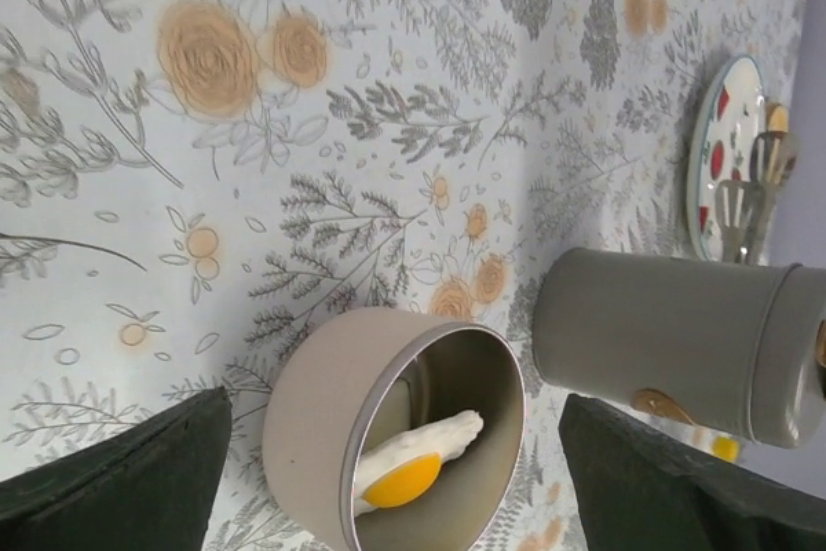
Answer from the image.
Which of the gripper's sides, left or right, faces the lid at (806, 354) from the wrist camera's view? Right.
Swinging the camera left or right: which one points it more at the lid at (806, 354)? Right.
